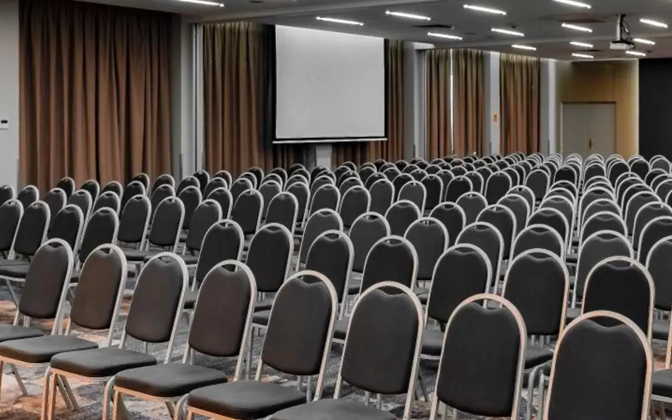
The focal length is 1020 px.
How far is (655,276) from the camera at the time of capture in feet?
20.6

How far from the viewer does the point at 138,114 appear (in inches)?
662

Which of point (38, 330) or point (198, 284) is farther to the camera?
point (198, 284)

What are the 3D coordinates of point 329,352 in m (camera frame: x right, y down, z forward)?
(-0.03, 0.72, 5.16)

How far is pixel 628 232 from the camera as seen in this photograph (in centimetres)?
877

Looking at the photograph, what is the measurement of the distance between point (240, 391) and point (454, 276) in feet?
5.68

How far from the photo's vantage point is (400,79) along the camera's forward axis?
23431mm

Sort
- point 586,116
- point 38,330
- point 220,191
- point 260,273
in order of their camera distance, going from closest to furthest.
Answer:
1. point 38,330
2. point 260,273
3. point 220,191
4. point 586,116

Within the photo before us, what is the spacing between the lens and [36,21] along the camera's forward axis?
49.8ft

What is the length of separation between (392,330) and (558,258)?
158 cm

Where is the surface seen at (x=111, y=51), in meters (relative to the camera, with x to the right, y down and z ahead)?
(-3.55, -2.50, 16.32)

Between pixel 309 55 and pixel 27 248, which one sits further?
pixel 309 55

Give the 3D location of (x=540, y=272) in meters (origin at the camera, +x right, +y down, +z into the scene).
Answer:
(1.12, 0.34, 5.57)

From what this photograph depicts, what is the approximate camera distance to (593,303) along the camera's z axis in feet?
17.2

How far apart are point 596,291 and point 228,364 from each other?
3345mm

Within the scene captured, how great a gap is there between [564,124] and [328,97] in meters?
13.3

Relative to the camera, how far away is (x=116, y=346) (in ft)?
21.1

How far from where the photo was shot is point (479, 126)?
26913mm

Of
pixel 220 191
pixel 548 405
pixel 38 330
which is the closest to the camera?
pixel 548 405

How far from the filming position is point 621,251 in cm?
663

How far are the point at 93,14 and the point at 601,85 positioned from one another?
61.8ft

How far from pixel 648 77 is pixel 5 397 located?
26.6m

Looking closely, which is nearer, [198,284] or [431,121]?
[198,284]
